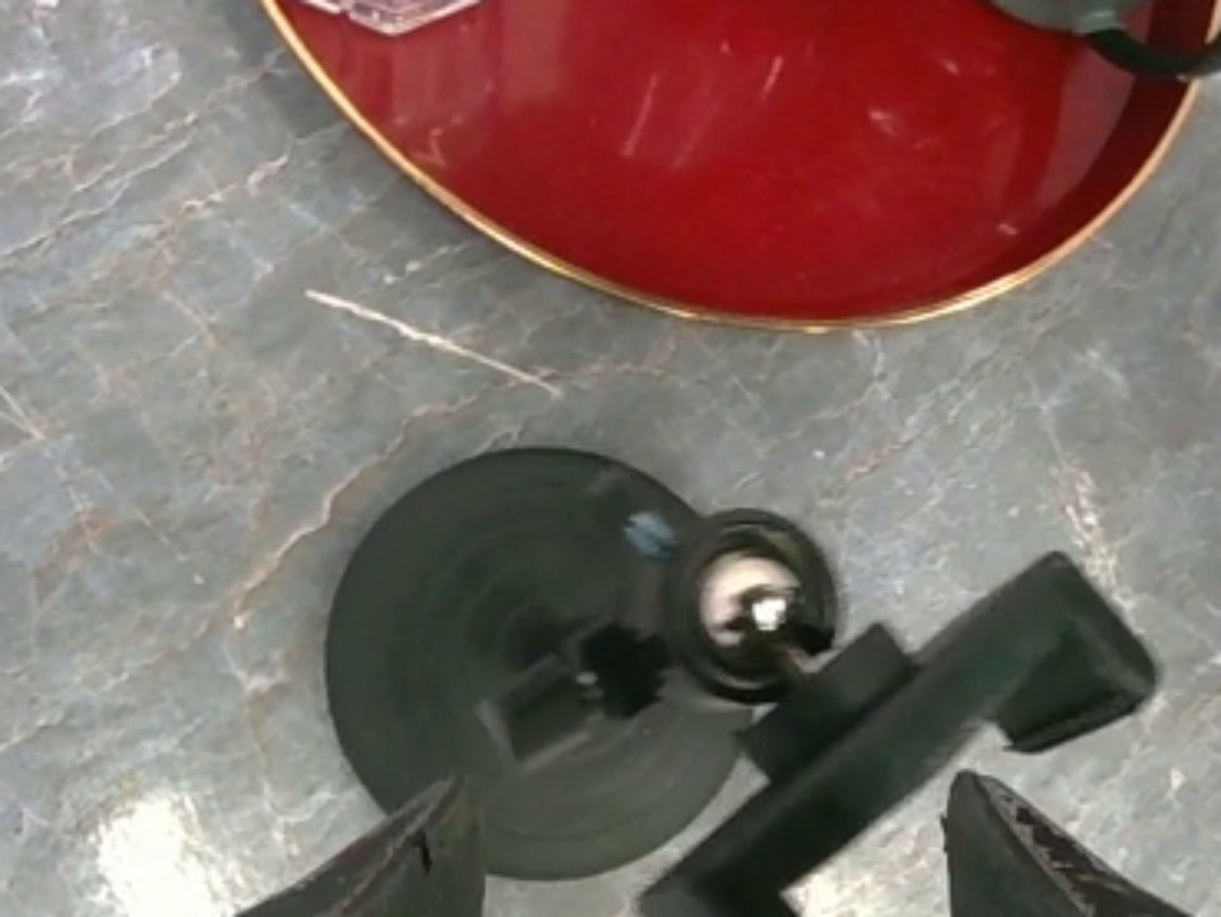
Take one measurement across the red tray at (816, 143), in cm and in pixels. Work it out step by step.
True size ≈ 24.6 cm
Edge pixels: (278, 28), (1164, 149)
Size in pixels = √((1164 - 278)² + (149 - 28)²) = 894 px
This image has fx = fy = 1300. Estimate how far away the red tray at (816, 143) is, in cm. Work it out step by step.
Depth = focal length · true size / size in pixels = 1300 · 24.6 / 894 = 35.8 cm
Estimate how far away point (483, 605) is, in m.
0.324
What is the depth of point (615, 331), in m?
0.355
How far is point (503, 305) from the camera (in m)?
0.347
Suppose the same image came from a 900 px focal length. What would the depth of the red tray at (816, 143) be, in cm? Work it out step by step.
Depth = focal length · true size / size in pixels = 900 · 24.6 / 894 = 24.8 cm
